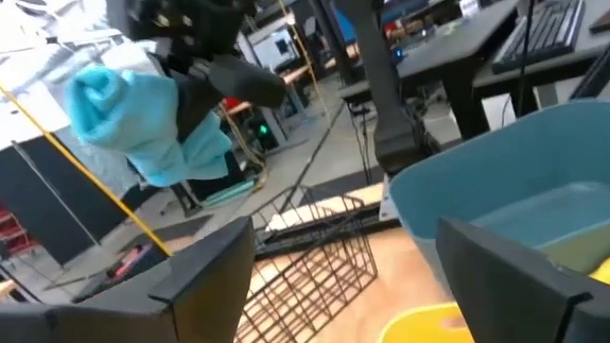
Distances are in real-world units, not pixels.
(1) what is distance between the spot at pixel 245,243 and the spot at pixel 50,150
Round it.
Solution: 487 centimeters
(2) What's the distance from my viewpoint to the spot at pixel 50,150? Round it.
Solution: 400 centimeters
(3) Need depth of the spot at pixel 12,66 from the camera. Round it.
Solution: 402 centimeters
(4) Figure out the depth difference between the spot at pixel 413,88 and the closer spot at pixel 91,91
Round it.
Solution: 64 centimeters
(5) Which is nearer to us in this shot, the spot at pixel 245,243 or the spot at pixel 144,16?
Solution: The spot at pixel 245,243
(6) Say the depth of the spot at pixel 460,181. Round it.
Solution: 47 centimeters
